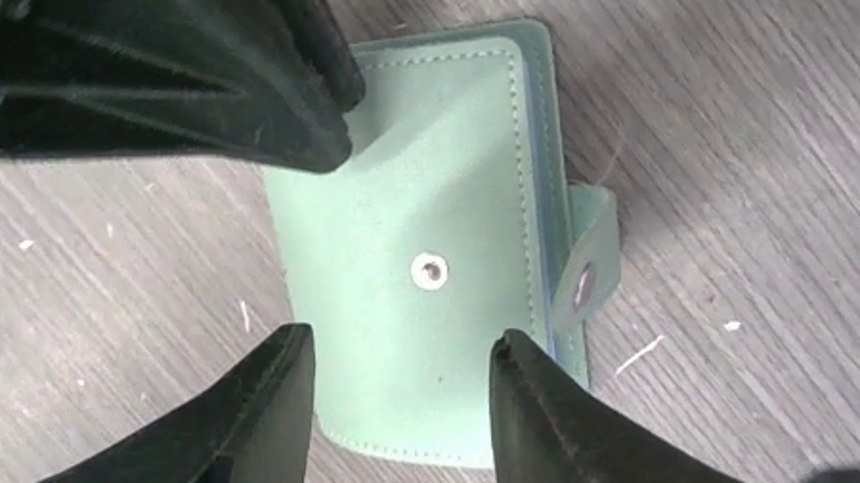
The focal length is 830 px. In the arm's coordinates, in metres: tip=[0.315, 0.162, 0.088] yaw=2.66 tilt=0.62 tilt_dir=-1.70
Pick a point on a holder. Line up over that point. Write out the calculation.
Holder: pixel (453, 159)
Going straight down, the gripper lands at: (448, 261)
Offset right in the image ~ 0.000 m
Offset up in the image ~ 0.024 m
Image right, in the arm's axes = (cos(yaw), sin(yaw)) = (cos(2.66), sin(2.66)) = (-0.886, 0.463)
Image up, in the arm's axes = (-sin(yaw), cos(yaw)) = (-0.463, -0.886)
Move = offset right * image right + offset up * image up = 0.000 * (-0.886, 0.463) + 0.024 * (-0.463, -0.886) = (-0.011, -0.021) m
Target = tip + move = (0.315, 0.162) + (-0.011, -0.021) = (0.304, 0.141) m
Length of the move = sqrt((-0.011)**2 + (-0.021)**2) = 0.024 m
Lined up before moving (within 0.02 m)? 0.024 >= 0.02, so no
